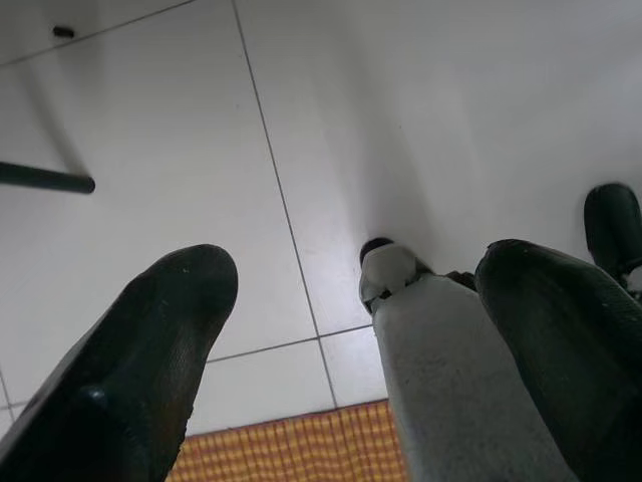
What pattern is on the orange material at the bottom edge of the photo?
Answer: A checked pattern
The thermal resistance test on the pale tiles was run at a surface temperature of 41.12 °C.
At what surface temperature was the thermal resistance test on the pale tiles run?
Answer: 41.12 °C
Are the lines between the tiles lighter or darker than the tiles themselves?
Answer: Darker
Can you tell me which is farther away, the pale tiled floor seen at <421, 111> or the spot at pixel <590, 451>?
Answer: pale tiled floor seen at <421, 111>
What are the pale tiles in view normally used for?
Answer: They cover a floor to give it a hard, easy-to-clean surface.
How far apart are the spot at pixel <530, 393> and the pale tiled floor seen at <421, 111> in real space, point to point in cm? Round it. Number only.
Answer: 55
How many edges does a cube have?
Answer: Twelve edges
